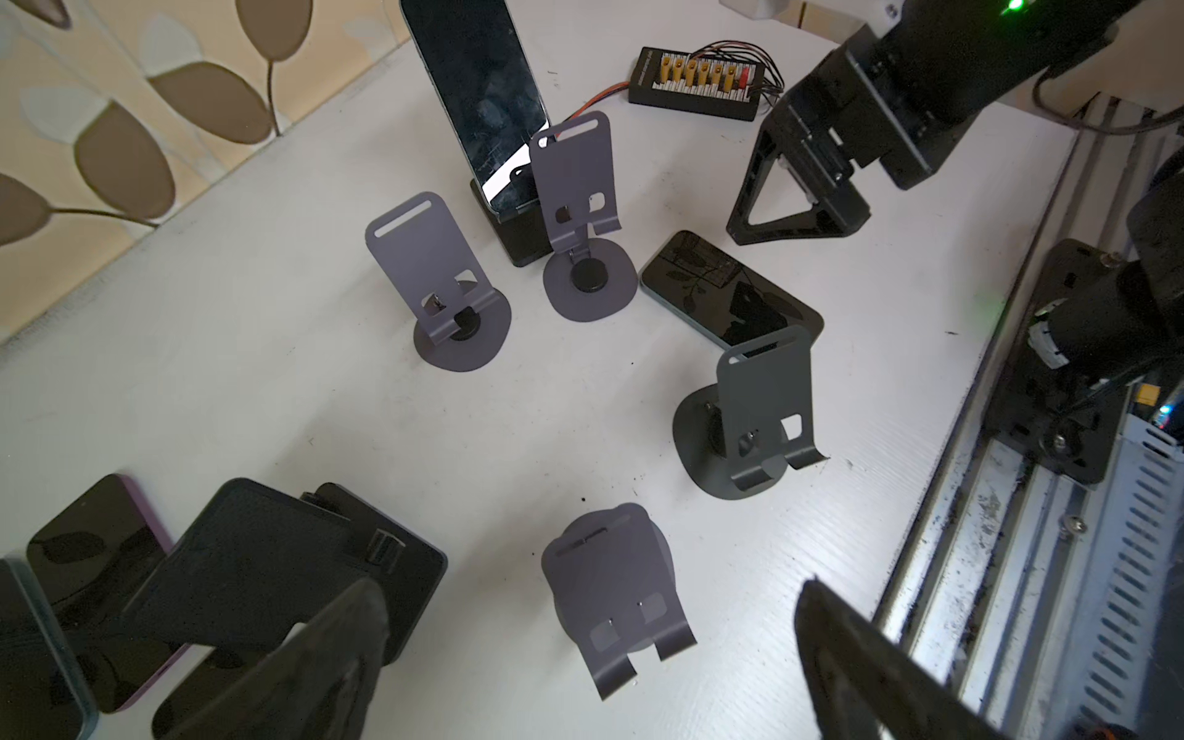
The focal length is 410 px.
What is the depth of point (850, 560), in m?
0.275
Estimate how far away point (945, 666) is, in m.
0.249
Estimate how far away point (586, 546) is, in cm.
20.2
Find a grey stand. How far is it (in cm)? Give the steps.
Pixel: (615, 589)
Edges: (561, 624), (673, 564)
Apparent size = √((673 - 561)² + (624 - 564)²) = 127 px
Physical size ≈ 6.4 cm
Depth = focal length · physical size / apparent size = 410 · 6.4 / 127 = 20.7 cm
